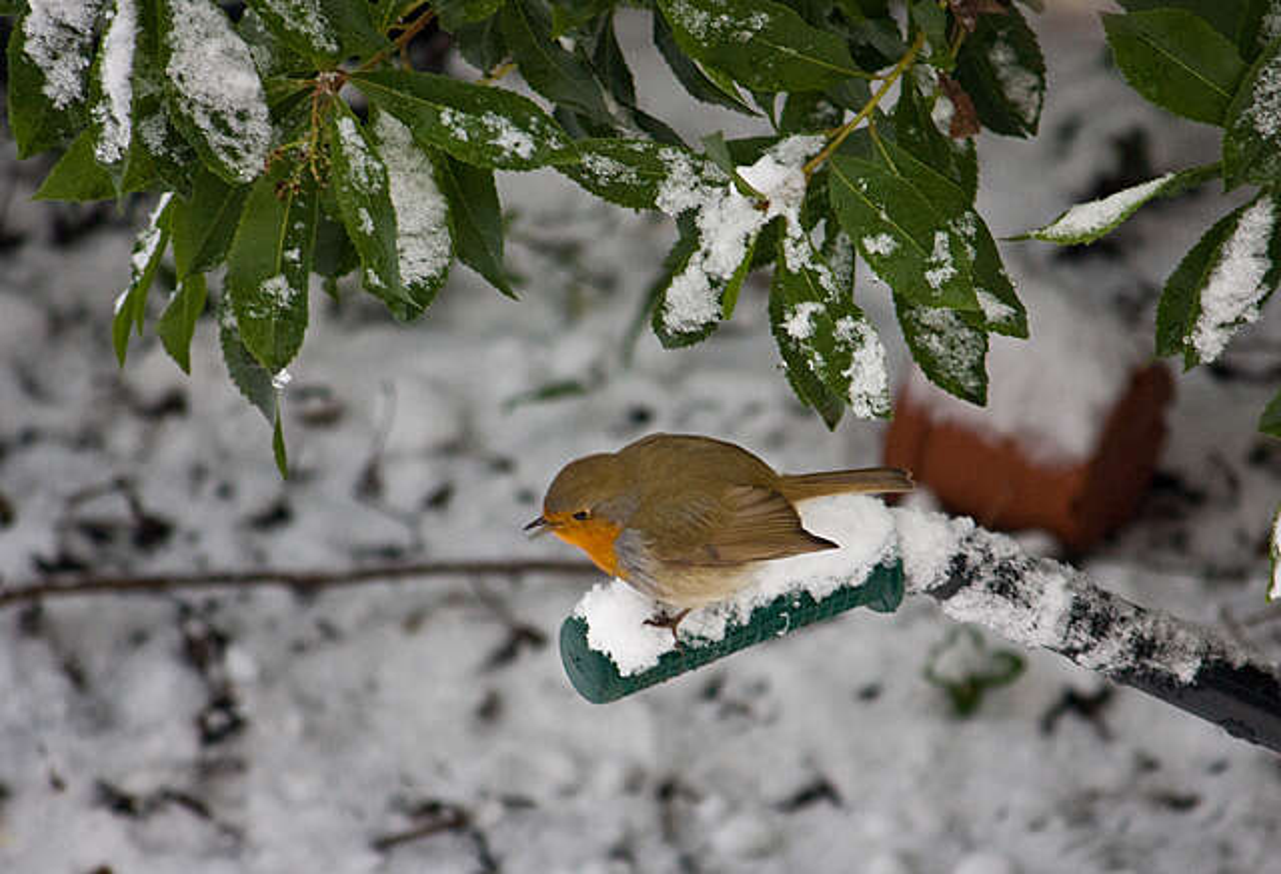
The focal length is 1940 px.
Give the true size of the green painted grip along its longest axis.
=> 4.9 inches.
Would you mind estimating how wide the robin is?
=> 2.5 inches.
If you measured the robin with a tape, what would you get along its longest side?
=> 5.7 inches.
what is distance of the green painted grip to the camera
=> 27.9 inches.
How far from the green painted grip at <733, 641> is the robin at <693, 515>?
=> 1.9 inches.
